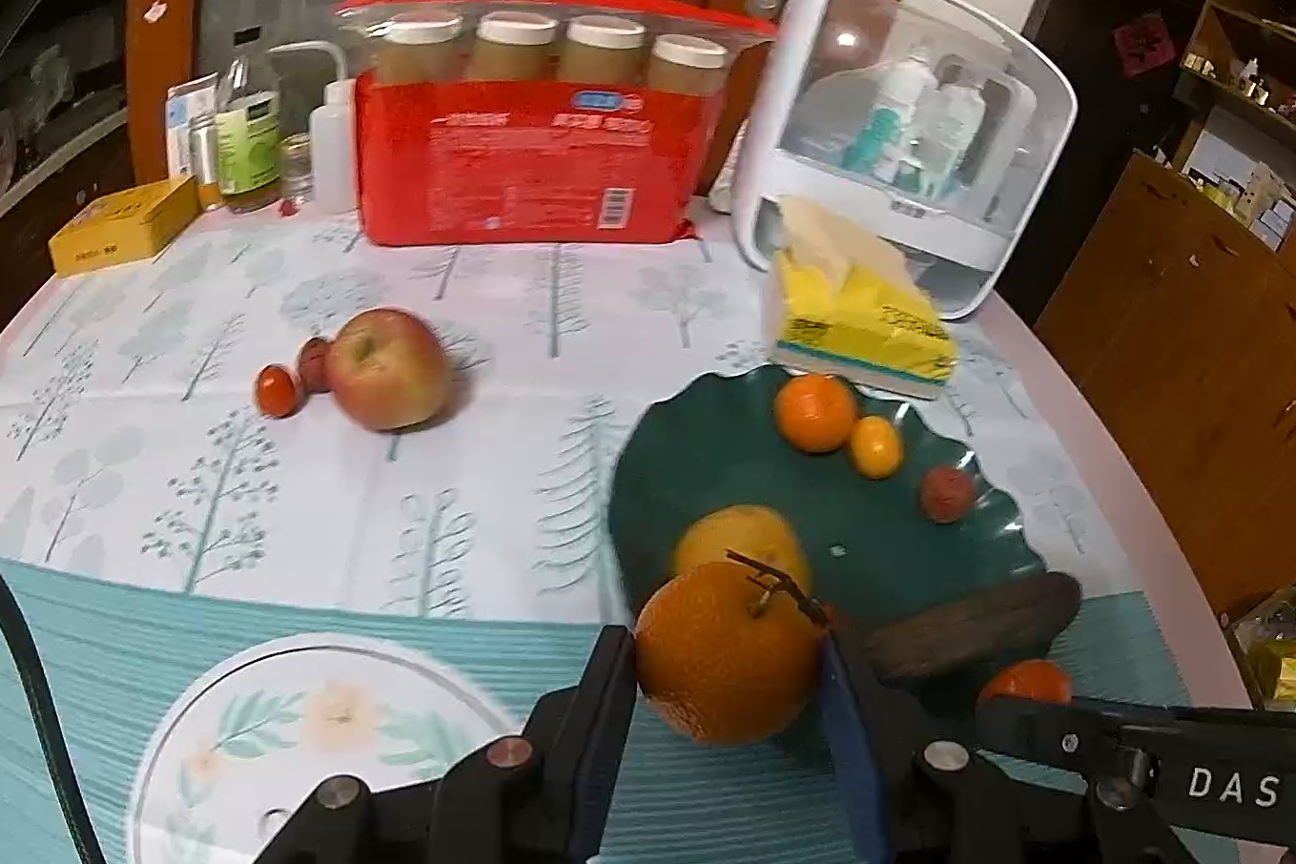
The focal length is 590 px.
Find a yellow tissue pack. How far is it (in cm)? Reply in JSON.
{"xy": [846, 307], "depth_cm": 37.6}
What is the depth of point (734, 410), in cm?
33.4
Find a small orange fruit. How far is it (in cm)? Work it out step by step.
Pixel: (814, 411)
Edges: (773, 413), (856, 413)
Span in pixels = 856 − 773 = 83 px
True span ≈ 4.7 cm
Distance = focal length × true span ÷ span in pixels = 590 × 4.7 ÷ 83 = 33.4 cm
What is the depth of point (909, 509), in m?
0.331
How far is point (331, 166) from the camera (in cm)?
38.6
